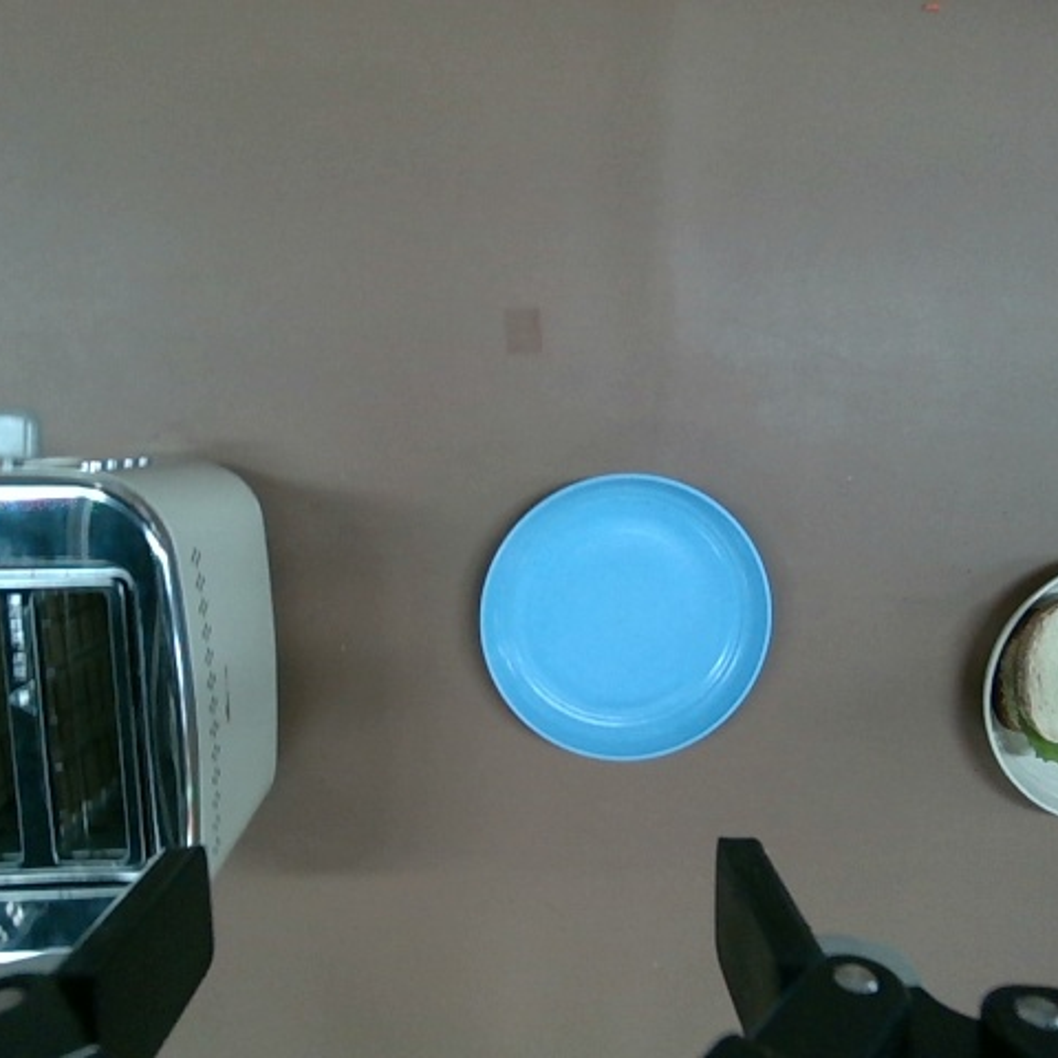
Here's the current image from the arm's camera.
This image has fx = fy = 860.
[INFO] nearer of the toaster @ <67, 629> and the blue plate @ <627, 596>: toaster
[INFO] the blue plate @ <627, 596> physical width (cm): 19.8
